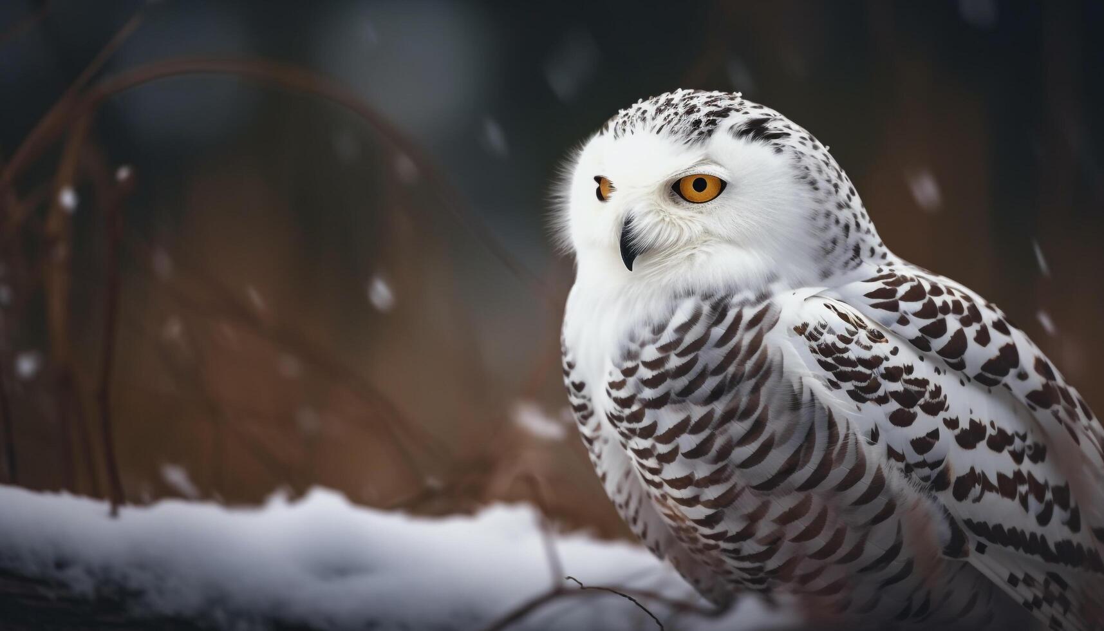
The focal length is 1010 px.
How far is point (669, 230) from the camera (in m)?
0.39
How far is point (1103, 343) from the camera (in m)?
0.56
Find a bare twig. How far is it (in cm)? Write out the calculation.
Pixel: (109, 342)
Opposite edges: (112, 515), (126, 177)
Apparent size = sqrt((126 - 112)^2 + (515 - 177)^2) = 338 px
Real size: about 14.0 cm
Depth = focal length * real size / apparent size = 1010 * 14.0 / 338 = 41.8 cm
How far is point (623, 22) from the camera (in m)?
0.60
